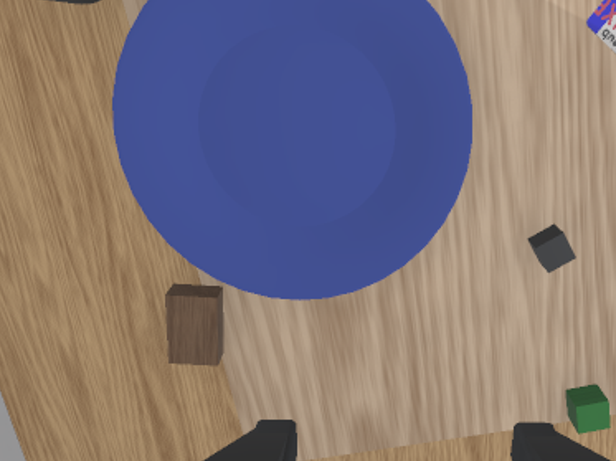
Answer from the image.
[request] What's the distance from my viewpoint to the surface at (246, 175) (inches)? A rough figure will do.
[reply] The surface at (246, 175) sits about 18 inches away.
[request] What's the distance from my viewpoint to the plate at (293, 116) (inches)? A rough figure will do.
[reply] The plate at (293, 116) sits about 17 inches away.
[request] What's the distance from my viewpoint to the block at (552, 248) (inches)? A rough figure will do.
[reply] The block at (552, 248) sits about 17 inches away.
